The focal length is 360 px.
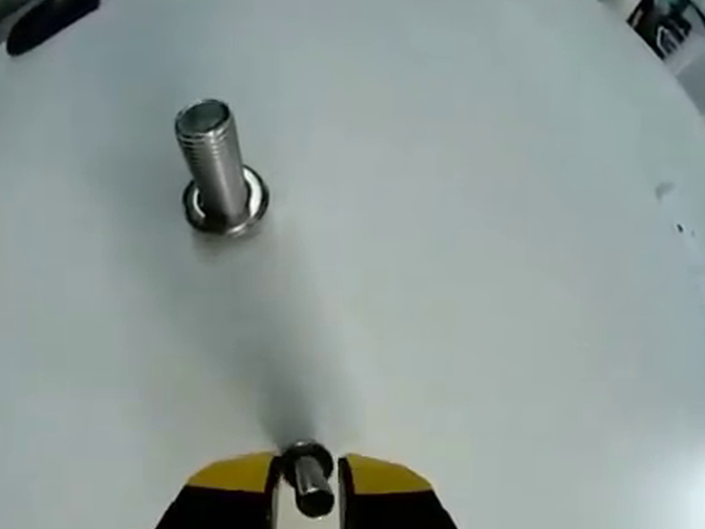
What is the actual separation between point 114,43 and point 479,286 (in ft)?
1.025

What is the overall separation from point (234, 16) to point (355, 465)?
0.987 ft

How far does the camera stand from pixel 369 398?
0.139 m

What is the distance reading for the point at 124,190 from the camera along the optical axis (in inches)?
6.09

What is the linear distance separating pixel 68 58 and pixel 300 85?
0.209 metres

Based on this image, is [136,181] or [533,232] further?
[533,232]

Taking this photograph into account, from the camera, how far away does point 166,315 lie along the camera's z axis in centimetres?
13.7

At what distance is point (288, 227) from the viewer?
0.160m

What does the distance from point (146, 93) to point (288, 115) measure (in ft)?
0.313

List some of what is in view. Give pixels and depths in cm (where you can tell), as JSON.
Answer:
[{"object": "small bolt", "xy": [308, 485]}, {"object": "large bolt", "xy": [220, 159], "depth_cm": 10.7}]

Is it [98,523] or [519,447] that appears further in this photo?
[519,447]

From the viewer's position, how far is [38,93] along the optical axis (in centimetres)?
17.5

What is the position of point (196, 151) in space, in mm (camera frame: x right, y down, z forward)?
(-47, -37, 101)

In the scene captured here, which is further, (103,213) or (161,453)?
(103,213)

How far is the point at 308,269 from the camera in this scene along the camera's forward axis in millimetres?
155

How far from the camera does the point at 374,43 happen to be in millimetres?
226

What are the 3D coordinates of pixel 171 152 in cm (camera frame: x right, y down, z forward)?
(-9.3, -6.2, 16.6)

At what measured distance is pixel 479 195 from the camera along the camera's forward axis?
187mm
